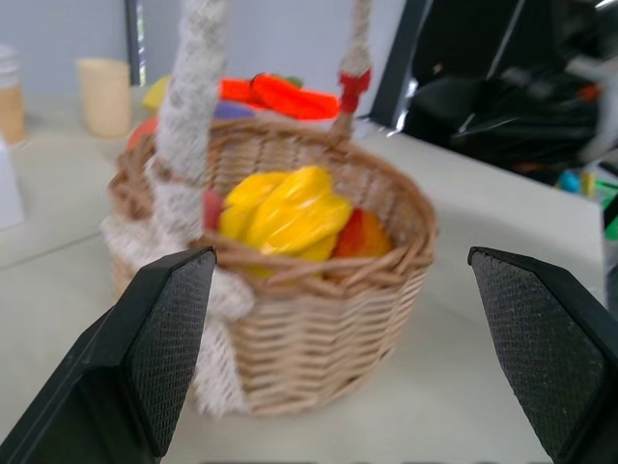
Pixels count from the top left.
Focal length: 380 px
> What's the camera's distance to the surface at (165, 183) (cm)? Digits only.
14.2
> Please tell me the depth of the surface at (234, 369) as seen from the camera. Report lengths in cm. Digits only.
17.9
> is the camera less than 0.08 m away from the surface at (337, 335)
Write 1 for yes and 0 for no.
0
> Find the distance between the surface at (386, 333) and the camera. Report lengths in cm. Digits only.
21.1
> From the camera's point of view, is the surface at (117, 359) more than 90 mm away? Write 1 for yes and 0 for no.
0
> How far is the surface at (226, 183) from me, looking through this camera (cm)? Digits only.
31.8
